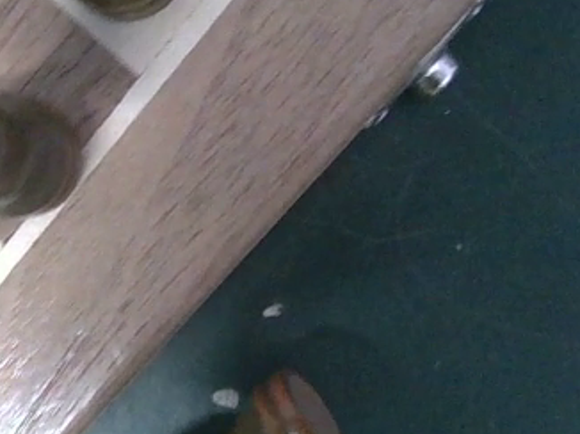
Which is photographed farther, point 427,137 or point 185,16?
point 427,137

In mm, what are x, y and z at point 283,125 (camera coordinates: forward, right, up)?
(91, -1, 12)

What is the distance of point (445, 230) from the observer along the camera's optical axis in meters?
0.115

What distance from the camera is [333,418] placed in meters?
0.115

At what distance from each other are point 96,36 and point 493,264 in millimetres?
70

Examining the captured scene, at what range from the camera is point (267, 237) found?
117 millimetres

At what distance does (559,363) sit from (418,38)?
0.058 metres

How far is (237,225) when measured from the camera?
0.093 metres

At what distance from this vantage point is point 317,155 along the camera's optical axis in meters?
0.092

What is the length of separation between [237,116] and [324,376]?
0.049m

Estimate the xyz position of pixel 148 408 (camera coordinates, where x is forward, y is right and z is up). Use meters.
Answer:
(0.120, -0.025, -0.034)

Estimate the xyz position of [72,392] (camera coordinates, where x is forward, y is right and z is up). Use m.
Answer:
(0.095, -0.031, -0.025)

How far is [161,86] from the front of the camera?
0.092 meters

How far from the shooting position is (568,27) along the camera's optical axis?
112 millimetres

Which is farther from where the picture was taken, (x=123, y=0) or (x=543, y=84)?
(x=543, y=84)

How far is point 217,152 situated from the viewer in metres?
0.092

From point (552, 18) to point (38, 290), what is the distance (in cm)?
8.7

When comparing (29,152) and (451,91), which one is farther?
(451,91)

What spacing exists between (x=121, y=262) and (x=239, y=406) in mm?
39

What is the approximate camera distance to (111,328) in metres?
0.094
